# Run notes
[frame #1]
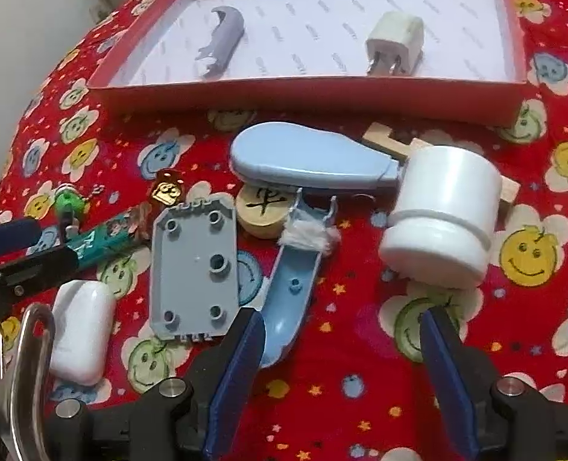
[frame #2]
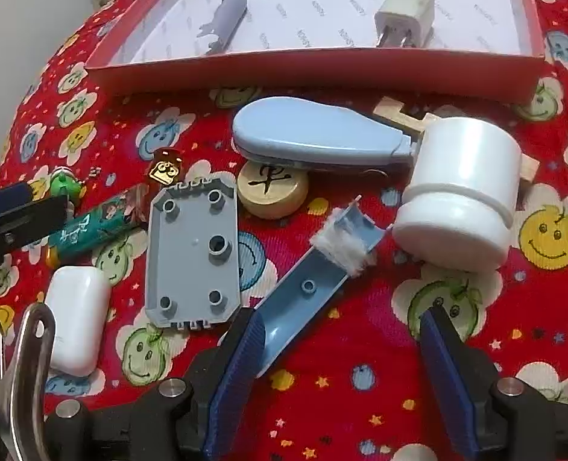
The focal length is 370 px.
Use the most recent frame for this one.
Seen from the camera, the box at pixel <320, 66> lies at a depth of 16.3 cm.
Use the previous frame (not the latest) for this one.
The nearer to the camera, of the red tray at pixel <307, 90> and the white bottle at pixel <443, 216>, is the white bottle.
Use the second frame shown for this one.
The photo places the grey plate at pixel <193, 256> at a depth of 16.1 cm.
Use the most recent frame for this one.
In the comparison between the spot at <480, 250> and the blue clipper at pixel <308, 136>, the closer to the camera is the spot at <480, 250>.
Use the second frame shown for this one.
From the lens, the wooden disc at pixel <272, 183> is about 15.5 cm away.
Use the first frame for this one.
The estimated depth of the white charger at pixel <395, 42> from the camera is 17.0 cm.
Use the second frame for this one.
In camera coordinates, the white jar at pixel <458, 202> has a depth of 10.2 cm.
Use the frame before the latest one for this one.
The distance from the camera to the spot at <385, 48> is 17.6 cm.
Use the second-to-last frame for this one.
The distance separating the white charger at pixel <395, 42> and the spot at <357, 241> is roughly 10.7 cm.
